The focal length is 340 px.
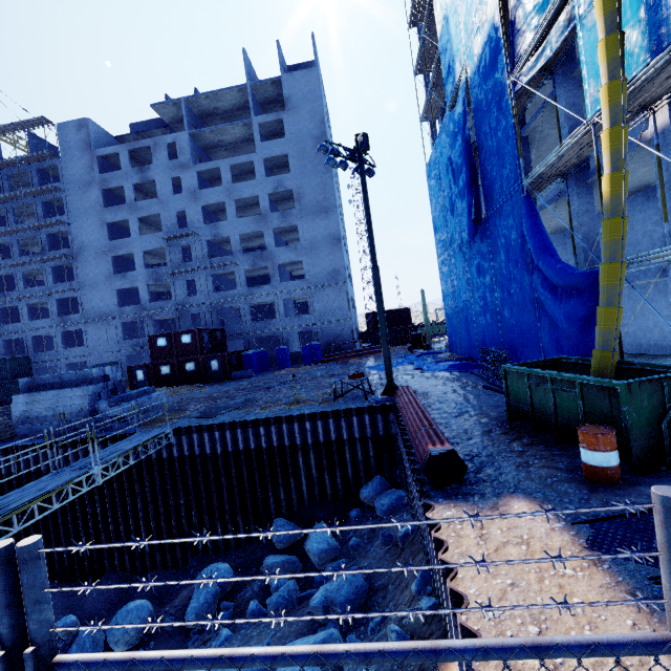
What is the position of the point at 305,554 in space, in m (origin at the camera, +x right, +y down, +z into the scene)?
(-1.14, 8.33, 12.78)

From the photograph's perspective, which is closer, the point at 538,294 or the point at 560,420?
the point at 560,420

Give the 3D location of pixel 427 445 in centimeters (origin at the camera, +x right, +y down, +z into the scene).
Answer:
(188, 225, 689)

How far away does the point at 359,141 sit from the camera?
1416cm

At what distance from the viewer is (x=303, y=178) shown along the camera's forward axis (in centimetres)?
3769

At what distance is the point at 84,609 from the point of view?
13.9 meters

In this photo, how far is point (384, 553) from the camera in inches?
376

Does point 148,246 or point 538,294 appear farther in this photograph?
point 148,246

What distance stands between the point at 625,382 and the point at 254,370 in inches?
1224

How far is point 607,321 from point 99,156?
5201 cm

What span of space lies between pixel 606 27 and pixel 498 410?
990cm

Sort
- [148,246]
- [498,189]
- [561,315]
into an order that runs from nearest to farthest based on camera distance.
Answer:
[561,315], [498,189], [148,246]

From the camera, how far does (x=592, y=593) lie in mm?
3740

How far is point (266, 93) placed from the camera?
3988 cm

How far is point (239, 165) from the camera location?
3975cm

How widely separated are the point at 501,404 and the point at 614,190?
6951mm

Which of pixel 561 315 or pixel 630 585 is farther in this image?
pixel 561 315

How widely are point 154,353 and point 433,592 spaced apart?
31.8m

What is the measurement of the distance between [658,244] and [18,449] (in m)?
29.9

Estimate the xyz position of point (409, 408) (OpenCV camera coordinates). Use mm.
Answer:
(2184, 2153, 9914)

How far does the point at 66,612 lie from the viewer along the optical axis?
1399cm

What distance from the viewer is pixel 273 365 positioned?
36.8m

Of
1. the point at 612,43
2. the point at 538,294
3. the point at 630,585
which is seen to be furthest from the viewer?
the point at 538,294
